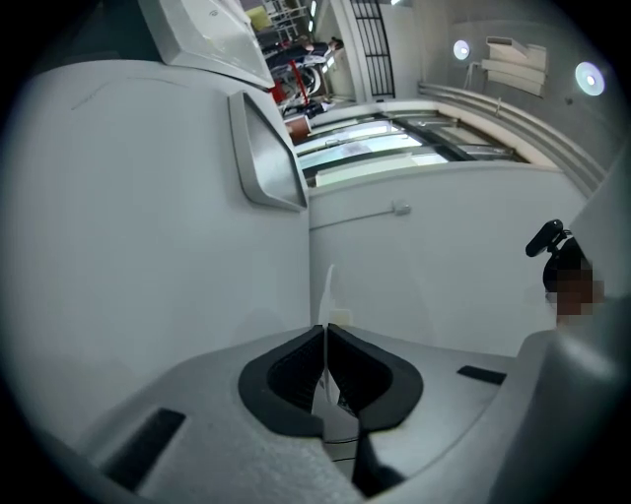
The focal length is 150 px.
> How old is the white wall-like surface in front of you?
I can't tell its age from a photo.
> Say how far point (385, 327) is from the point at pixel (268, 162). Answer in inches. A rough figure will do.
27
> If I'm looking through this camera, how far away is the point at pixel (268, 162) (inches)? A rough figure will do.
14
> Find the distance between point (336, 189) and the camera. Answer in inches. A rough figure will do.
40
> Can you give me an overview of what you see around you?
I see an indoor space through a round, wide-angle view, with my black gripper fingers at the bottom and plain white surfaces ahead. There are windows and round ceiling lights toward the top, along with a cluttered area that has some red items and a wheel. Someone's pixelated face and dark hair are at the right side.
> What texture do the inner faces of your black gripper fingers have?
Fine ridges
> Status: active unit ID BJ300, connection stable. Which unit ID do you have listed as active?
BJ300
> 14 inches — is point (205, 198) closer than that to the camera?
Yes
